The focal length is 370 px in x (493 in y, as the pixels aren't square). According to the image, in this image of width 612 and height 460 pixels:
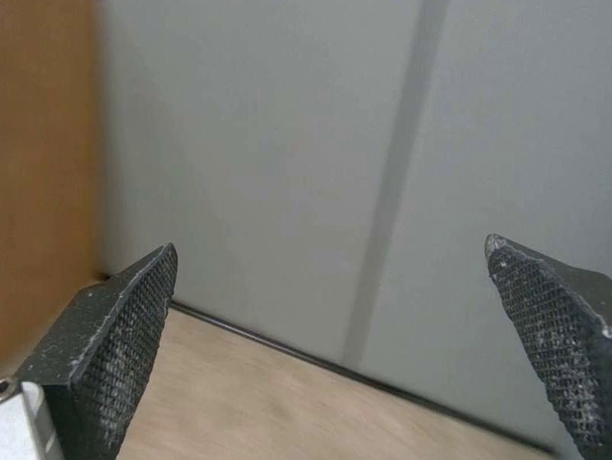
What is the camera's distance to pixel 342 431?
0.657 meters

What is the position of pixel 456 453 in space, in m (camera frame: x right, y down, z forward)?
(0.282, 0.313, 0.686)

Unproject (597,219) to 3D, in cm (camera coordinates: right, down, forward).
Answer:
(42.6, -1.2, 54.6)

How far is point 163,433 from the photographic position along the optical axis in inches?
22.22

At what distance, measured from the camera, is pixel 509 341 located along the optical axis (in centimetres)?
68.6

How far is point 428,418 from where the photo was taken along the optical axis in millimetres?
738

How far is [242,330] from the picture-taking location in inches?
30.87

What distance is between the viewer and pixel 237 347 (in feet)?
2.484

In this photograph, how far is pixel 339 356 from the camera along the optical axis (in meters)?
0.736

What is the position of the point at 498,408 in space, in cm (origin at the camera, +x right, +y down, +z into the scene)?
(36.9, 25.8, 70.9)

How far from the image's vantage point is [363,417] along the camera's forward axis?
697mm

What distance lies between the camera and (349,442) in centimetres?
64.3
